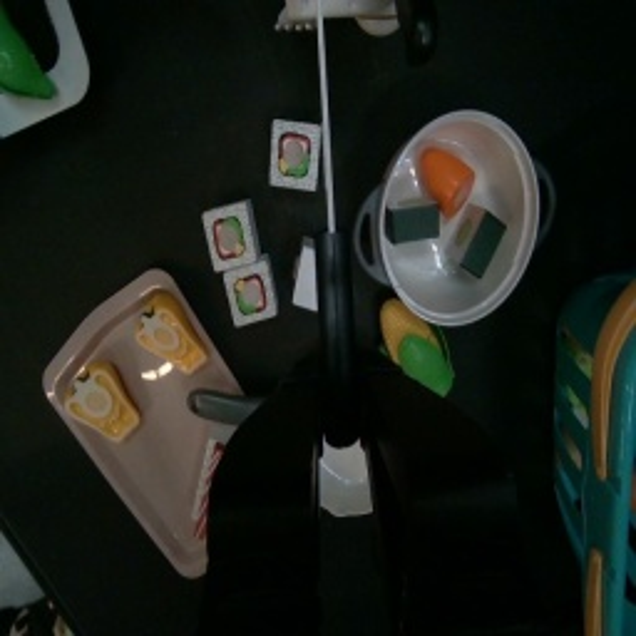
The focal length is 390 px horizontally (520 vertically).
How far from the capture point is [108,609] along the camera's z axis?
417 mm

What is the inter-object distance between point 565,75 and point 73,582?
1.925ft

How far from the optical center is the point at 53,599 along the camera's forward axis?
411 millimetres

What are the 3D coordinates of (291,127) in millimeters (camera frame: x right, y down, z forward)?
(-21, -106, 292)

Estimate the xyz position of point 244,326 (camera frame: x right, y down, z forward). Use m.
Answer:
(-0.067, 0.007, 0.348)

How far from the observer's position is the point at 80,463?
0.375 m

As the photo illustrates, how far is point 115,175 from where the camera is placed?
31.5 centimetres

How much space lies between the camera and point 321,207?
0.327 meters

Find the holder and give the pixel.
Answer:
[346, 13]

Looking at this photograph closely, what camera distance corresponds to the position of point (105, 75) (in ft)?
0.980

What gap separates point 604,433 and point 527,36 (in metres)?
0.228

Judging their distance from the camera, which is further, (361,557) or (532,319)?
(361,557)

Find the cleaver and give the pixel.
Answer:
(324, 150)

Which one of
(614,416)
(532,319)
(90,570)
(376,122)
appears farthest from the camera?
(90,570)

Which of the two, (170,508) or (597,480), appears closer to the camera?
(597,480)

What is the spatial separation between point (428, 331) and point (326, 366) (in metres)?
0.222

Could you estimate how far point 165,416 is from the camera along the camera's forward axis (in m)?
0.365

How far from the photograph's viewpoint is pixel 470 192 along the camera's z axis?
1.060ft

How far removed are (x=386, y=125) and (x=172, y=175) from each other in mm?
176
